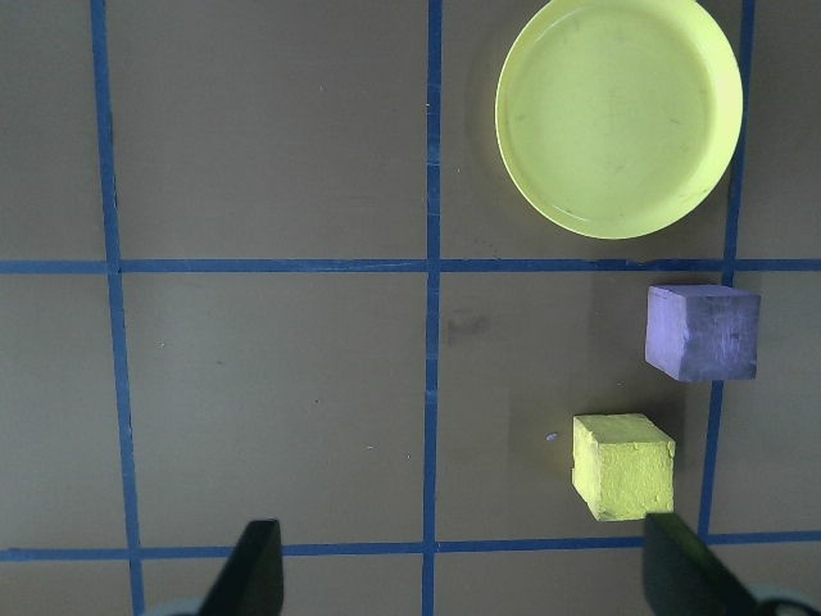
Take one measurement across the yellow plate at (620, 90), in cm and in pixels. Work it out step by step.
Physical span ≈ 18.5 cm
Opposite edges: (495, 119), (740, 119)
Apparent span = 740 - 495 = 245 px
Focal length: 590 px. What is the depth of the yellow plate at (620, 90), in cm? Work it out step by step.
Depth = focal length × physical span / apparent span = 590 × 18.5 / 245 = 44.6 cm
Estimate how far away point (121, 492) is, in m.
0.483
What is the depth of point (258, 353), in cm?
47.0
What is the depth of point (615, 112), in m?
0.451
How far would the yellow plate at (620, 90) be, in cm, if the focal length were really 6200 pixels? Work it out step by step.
Depth = focal length × physical span / apparent span = 6200 × 18.5 / 245 = 468.2 cm
